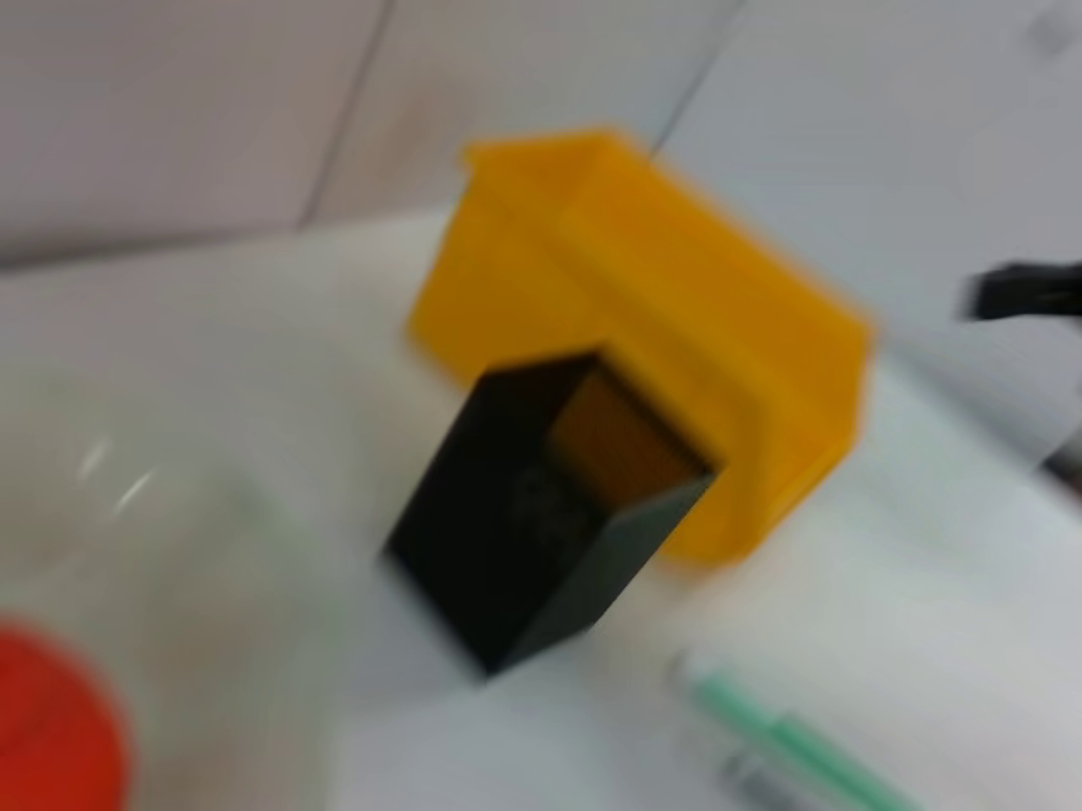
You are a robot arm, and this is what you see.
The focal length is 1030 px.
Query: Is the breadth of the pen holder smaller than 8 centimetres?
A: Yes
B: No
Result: B
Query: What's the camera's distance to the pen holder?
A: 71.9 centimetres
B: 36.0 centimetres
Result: B
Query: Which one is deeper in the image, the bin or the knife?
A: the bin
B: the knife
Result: A
